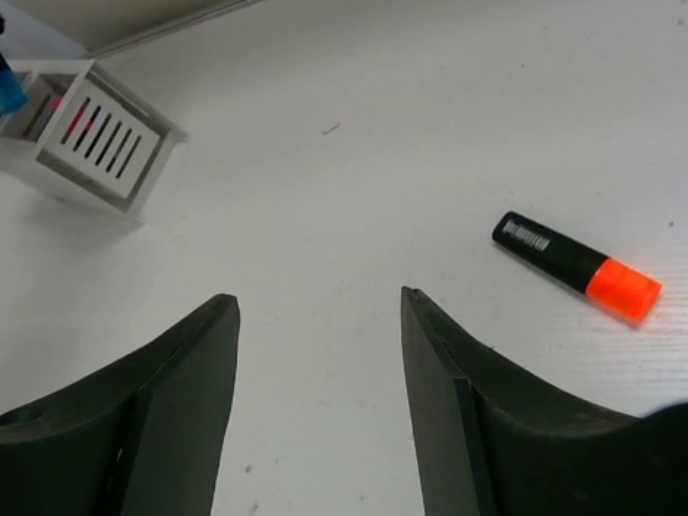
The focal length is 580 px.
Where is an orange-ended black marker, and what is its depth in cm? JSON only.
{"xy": [611, 283], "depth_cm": 33.2}
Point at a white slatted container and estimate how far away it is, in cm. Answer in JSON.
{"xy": [88, 142], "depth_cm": 53.6}
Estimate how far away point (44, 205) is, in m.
0.705
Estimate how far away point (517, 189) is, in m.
0.404
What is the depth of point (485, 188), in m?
0.417
